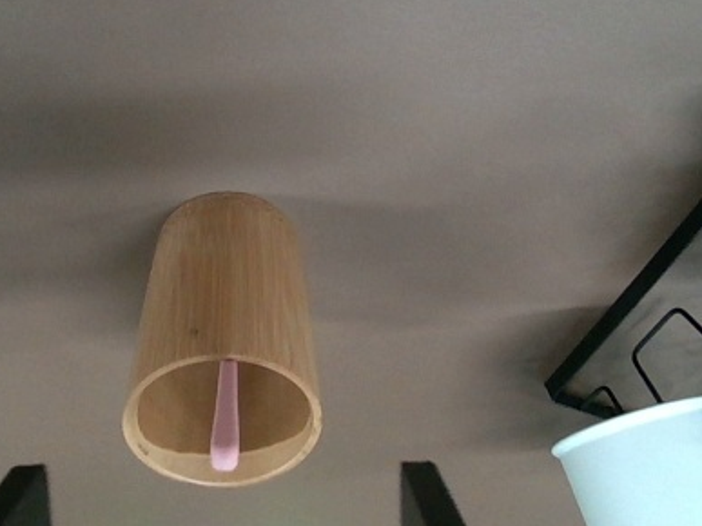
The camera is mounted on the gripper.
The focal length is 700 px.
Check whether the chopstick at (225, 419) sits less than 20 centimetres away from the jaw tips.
Yes
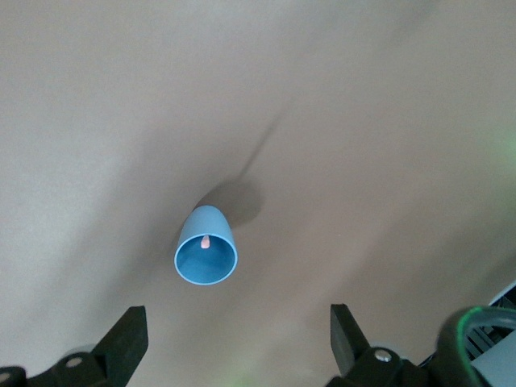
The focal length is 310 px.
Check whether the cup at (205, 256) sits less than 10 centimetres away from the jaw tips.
No
